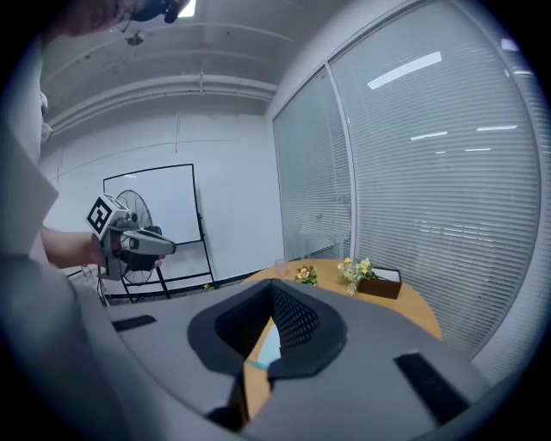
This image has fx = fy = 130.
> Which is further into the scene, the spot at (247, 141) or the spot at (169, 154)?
The spot at (247, 141)
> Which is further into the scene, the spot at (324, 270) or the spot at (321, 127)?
The spot at (321, 127)
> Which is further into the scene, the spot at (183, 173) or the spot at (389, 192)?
The spot at (183, 173)
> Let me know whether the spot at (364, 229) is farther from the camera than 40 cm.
Yes
